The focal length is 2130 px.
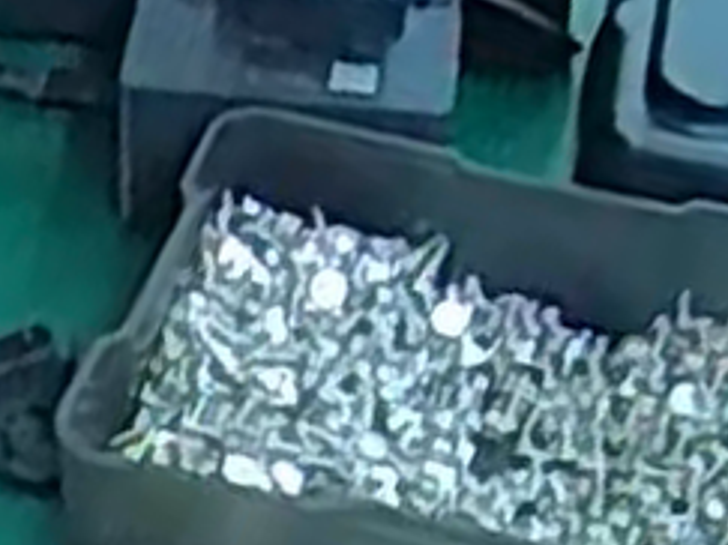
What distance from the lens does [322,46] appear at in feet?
1.668

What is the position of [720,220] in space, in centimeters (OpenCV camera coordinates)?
(7.6, -1.1, 47.1)

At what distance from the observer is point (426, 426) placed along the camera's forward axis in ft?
1.514

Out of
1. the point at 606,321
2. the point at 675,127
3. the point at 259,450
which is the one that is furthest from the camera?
the point at 675,127

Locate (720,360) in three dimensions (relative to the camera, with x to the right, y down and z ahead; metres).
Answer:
(0.078, 0.020, 0.479)

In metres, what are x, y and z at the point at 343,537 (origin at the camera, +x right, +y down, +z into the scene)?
(-0.004, 0.050, 0.400)

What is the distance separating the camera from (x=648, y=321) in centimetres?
48.5

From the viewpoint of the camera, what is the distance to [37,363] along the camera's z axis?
18.72 inches

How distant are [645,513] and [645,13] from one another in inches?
6.53

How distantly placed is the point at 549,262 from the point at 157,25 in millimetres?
113

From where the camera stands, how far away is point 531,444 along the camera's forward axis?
18.39 inches

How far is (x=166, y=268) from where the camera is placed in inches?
18.29

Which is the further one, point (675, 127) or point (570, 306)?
point (675, 127)

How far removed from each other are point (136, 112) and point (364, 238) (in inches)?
2.49

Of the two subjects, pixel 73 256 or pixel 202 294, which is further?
pixel 73 256

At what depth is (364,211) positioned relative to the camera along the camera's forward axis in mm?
486

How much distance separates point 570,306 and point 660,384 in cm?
2.7

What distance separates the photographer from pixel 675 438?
46.5 cm

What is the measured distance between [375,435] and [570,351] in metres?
0.057

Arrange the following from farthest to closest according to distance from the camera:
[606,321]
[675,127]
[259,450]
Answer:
[675,127]
[606,321]
[259,450]

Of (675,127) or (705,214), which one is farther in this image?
(675,127)

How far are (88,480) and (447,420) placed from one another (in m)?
0.091

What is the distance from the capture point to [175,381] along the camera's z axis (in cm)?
44.4
